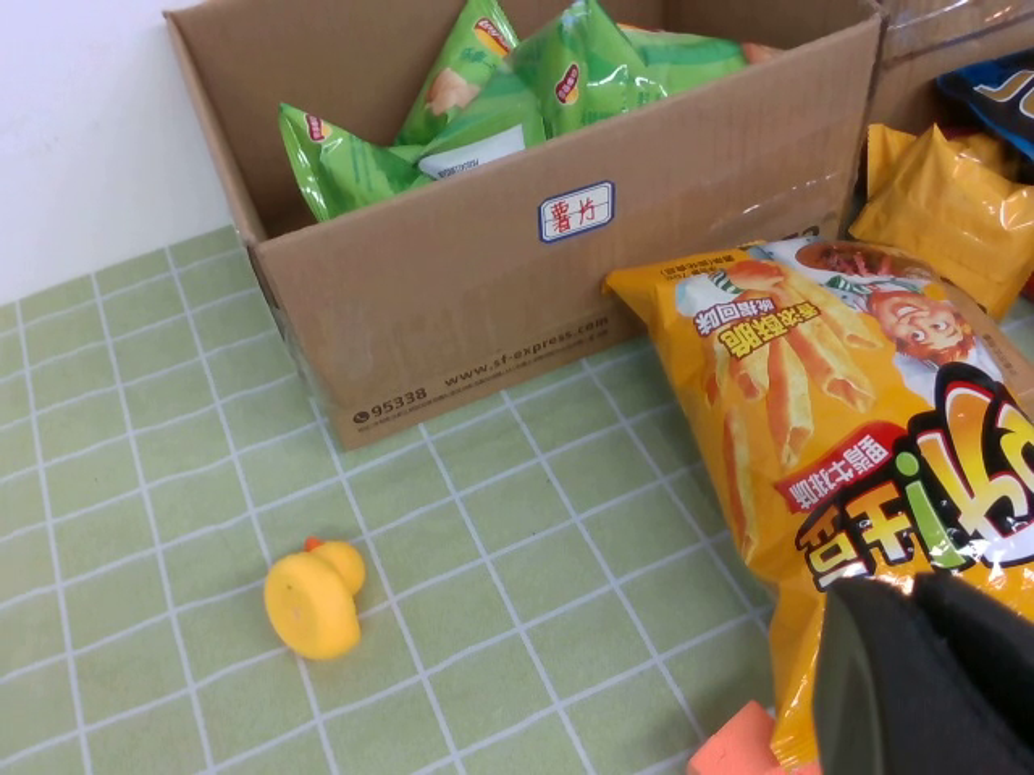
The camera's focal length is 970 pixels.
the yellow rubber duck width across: 4 centimeters.
